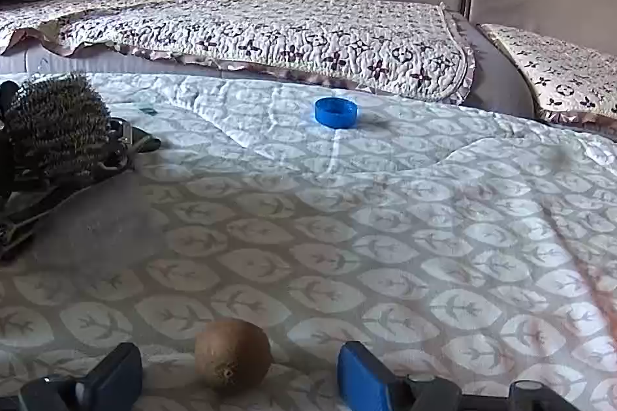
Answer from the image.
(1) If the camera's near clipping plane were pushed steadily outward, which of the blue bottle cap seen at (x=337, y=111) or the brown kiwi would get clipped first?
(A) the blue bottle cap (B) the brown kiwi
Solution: B
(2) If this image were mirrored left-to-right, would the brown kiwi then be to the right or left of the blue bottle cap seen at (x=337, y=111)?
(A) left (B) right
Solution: B
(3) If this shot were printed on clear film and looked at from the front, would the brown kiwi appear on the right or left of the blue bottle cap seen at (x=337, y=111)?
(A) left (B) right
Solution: A
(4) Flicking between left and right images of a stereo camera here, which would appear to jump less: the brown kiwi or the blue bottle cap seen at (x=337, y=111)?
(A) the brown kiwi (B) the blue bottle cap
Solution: B
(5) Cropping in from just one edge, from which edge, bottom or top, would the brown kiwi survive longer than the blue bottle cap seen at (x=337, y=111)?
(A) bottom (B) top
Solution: B
